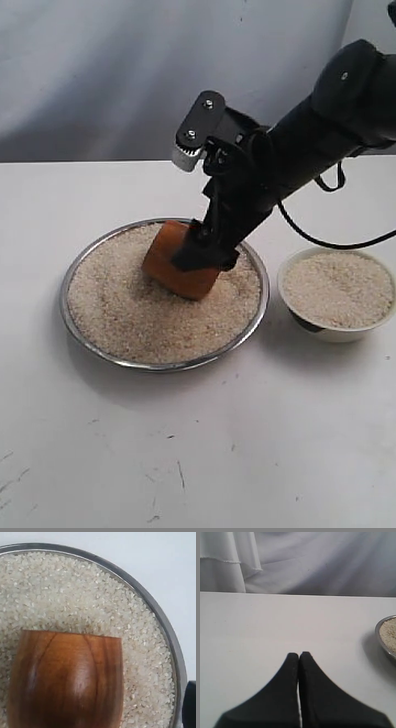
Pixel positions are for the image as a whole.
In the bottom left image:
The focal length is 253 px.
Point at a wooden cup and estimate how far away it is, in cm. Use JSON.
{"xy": [66, 697], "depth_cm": 13.0}
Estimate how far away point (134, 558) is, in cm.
27.2
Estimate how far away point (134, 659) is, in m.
0.20
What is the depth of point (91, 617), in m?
0.21
